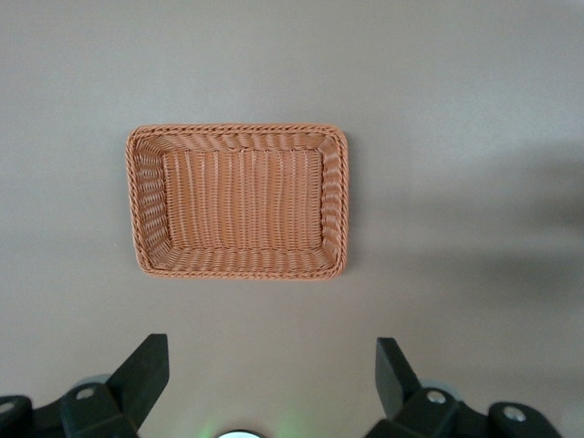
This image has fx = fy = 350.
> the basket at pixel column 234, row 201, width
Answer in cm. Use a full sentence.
For the basket at pixel column 234, row 201, the width is 24.3 cm.
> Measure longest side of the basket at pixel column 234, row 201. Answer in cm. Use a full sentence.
The physical length of the basket at pixel column 234, row 201 comes to roughly 34.4 cm.
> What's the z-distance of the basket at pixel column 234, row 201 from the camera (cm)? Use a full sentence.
The picture puts the basket at pixel column 234, row 201 at a depth of 61.6 cm.
